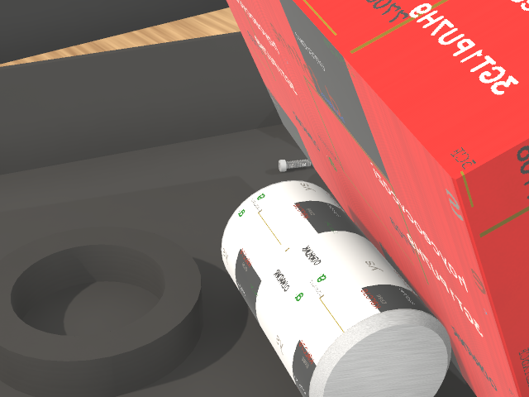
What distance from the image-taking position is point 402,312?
382mm

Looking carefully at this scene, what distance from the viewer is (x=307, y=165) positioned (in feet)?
2.018

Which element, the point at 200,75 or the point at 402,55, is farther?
the point at 200,75

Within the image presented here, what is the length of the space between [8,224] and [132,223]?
0.074 m

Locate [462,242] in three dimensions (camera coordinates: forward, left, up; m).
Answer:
(0.277, -0.058, -0.013)

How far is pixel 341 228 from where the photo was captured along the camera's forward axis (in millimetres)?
437

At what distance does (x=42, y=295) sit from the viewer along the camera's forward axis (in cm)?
49.9

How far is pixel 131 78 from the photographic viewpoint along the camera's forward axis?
2.021ft

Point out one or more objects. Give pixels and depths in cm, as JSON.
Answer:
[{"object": "can", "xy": [331, 298], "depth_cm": 39.4}]

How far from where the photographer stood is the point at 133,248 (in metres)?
0.497

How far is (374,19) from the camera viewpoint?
0.306 m

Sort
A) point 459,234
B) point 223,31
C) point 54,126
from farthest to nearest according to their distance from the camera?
point 223,31 > point 54,126 > point 459,234

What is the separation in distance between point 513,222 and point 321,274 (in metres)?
0.150

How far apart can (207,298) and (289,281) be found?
9.5 cm

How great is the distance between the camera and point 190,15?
2.865 feet

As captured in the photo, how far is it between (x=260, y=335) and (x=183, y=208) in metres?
0.131

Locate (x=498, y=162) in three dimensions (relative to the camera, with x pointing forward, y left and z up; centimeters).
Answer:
(25.0, -6.2, 1.0)

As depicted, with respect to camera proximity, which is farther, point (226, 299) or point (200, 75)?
point (200, 75)
